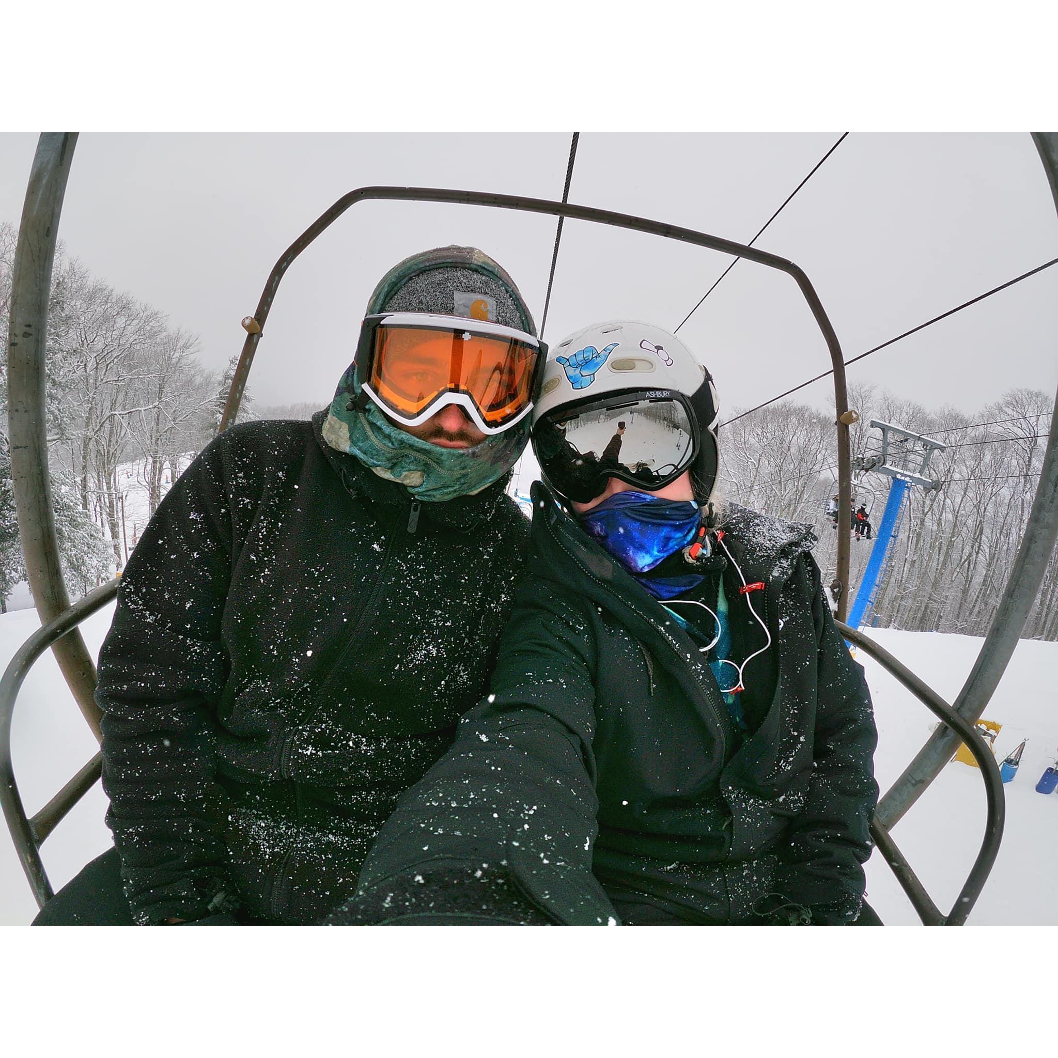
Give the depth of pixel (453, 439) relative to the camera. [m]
0.726 m
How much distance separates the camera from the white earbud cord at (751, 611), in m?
0.762 m
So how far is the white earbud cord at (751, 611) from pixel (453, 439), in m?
0.452 m
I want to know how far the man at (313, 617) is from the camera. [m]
0.726 m
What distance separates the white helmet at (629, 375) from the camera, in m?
0.801 m
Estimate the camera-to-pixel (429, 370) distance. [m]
0.735 m
